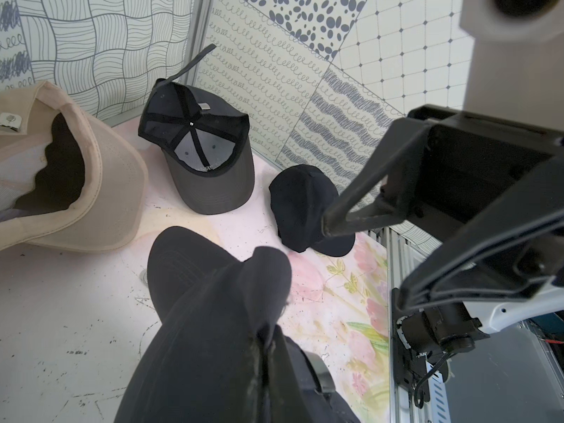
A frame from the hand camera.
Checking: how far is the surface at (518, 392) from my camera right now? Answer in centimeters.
59

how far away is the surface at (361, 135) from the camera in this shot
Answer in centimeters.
63

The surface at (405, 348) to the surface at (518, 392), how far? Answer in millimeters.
336

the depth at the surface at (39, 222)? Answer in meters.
0.26

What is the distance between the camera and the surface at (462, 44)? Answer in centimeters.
48

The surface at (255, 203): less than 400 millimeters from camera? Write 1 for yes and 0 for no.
0

